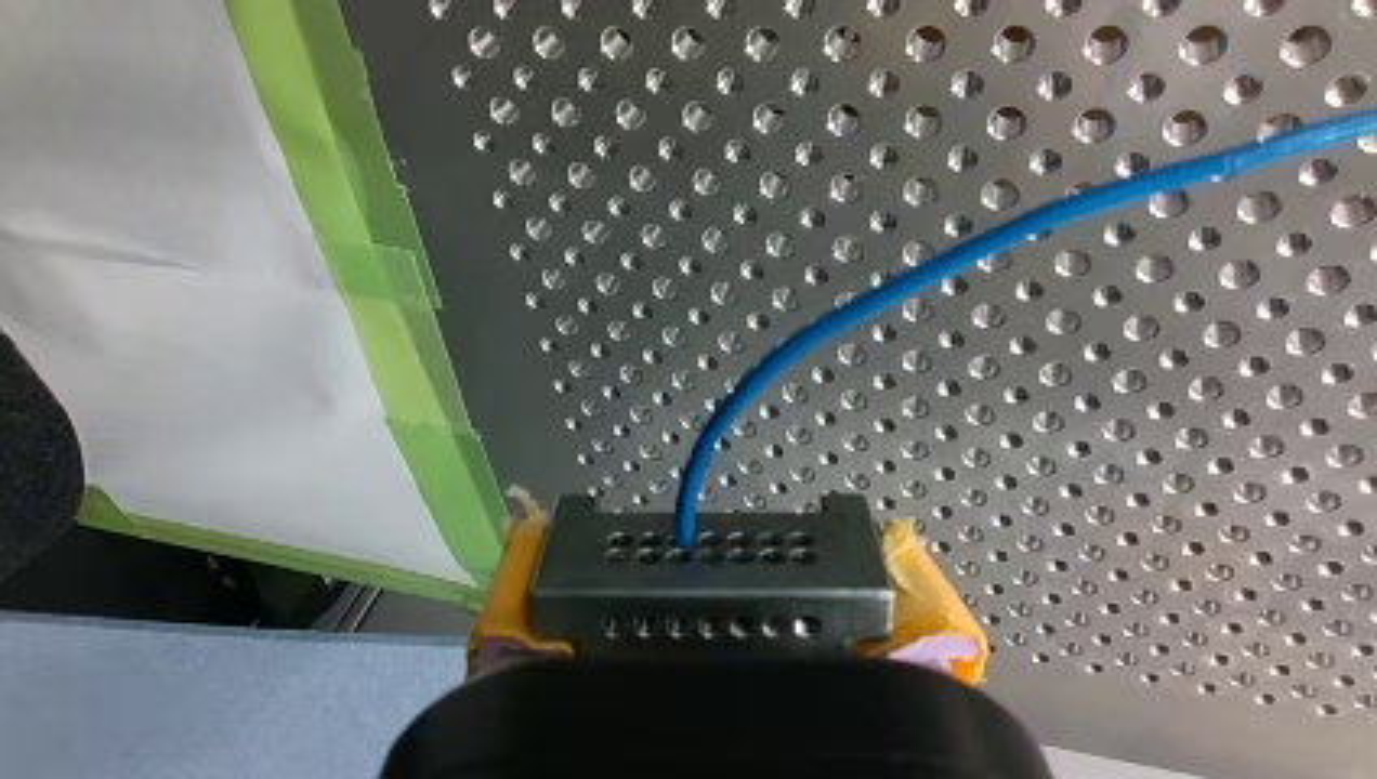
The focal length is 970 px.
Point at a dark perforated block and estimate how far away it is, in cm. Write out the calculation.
Pixel: (716, 576)
Edge pixels: (534, 574), (888, 574)
Size in pixels = 888 - 534 = 354 px
True size: about 4.0 cm
Depth = focal length * true size / size in pixels = 970 * 4.0 / 354 = 11.0 cm
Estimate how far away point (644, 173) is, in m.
0.286
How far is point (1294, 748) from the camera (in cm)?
38.1
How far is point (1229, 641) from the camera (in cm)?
34.9
